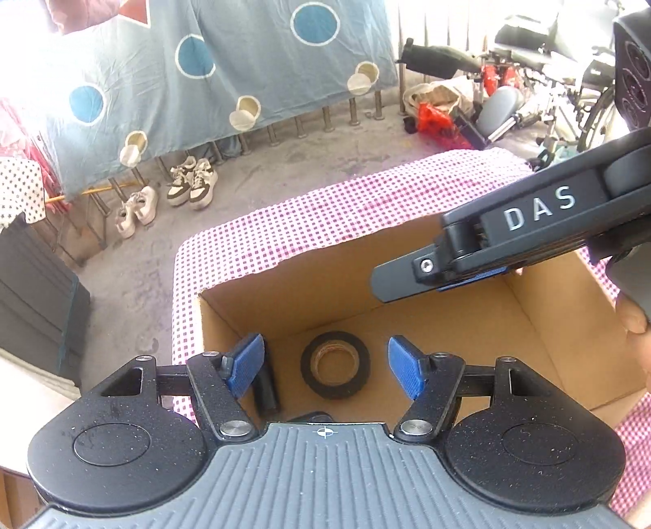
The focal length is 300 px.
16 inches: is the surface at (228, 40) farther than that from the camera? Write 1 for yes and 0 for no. 1
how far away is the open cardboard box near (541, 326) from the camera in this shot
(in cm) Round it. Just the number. 23
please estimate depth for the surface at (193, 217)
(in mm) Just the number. 1153
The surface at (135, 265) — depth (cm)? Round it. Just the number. 104
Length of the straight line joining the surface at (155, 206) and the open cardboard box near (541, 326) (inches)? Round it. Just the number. 57
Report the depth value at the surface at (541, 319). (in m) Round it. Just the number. 0.23
